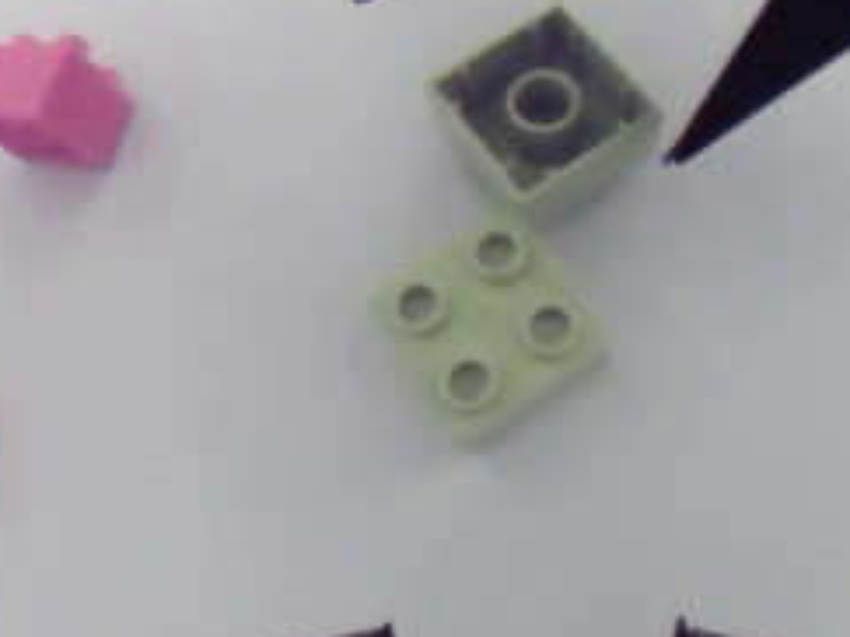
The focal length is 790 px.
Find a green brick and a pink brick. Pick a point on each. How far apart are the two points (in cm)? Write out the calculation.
Green brick: pixel (480, 316), depth ≈ 13.3 cm
Pink brick: pixel (47, 99), depth ≈ 13.4 cm
Offset across the image ≈ 10.7 cm
Depth offset = 13.4 - 13.3 = 0.1 cm
Straight-line distance = sqrt(offset across the image^2 + depth offset^2) = sqrt(10.7^2 + 0.1^2) = 10.7 cm
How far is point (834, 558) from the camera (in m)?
0.145
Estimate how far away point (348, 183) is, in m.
0.158
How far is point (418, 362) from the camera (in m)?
0.133
